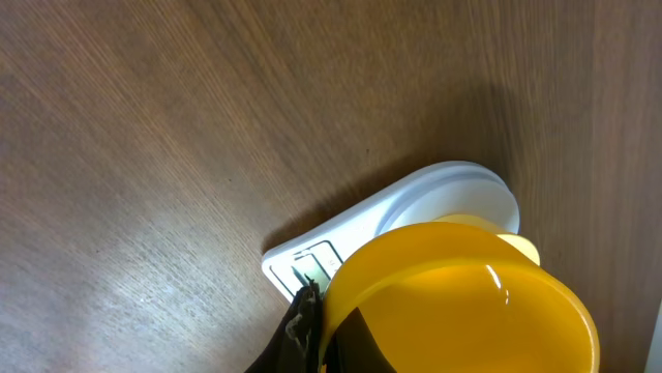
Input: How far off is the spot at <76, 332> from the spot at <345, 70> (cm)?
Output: 30.1
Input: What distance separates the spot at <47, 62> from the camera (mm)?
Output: 186
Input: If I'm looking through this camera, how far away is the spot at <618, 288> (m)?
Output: 0.499
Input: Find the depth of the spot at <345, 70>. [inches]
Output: 9.2
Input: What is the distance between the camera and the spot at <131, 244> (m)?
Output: 0.251
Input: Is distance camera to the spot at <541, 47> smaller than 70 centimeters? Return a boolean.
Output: True
